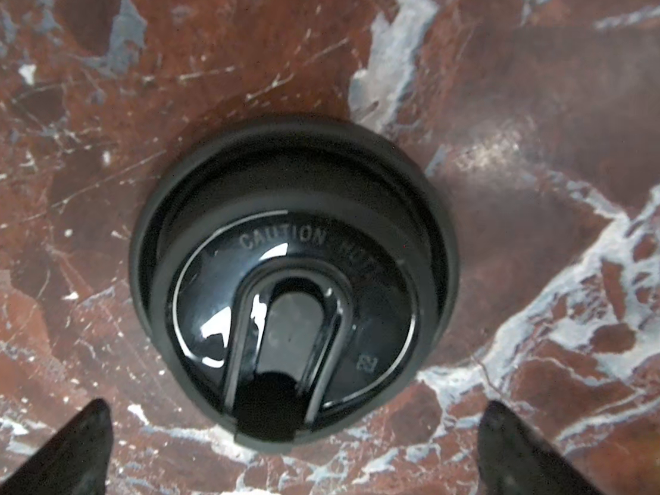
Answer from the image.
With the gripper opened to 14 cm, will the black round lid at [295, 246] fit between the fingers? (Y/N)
Y
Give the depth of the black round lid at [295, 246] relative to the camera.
9.3 cm
